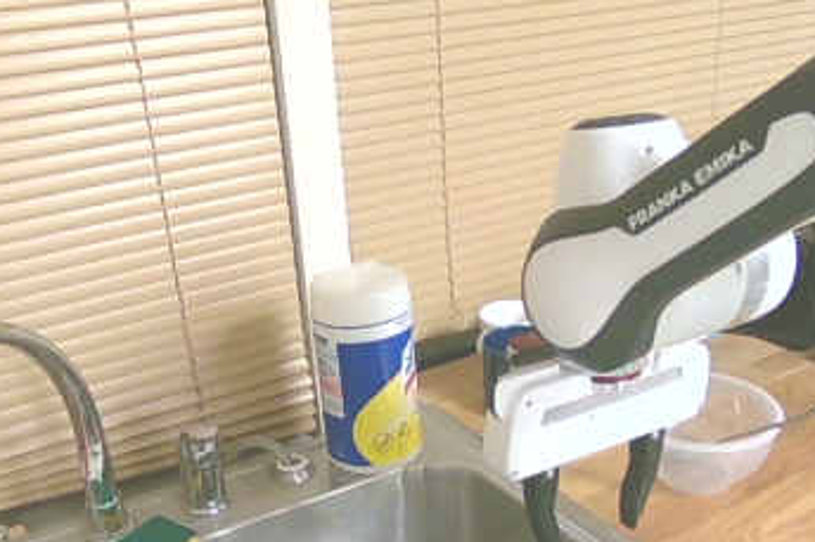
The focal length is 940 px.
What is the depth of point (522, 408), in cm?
67.6
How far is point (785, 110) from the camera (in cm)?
43.0
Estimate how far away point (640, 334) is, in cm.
52.9
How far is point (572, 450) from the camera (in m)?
0.715
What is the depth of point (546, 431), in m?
0.695
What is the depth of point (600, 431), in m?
0.723
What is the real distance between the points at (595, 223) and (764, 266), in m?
0.122
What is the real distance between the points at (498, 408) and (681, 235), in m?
0.238
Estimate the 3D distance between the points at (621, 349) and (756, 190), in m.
0.126
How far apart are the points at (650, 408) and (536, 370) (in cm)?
11.5
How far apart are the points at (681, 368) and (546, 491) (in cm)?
14.7
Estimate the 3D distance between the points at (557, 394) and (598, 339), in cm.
15.5
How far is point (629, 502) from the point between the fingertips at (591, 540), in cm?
4.7
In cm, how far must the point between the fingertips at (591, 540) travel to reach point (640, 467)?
7.6
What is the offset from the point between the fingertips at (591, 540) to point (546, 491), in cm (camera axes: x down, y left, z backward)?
-5.2, 4.8, 6.2
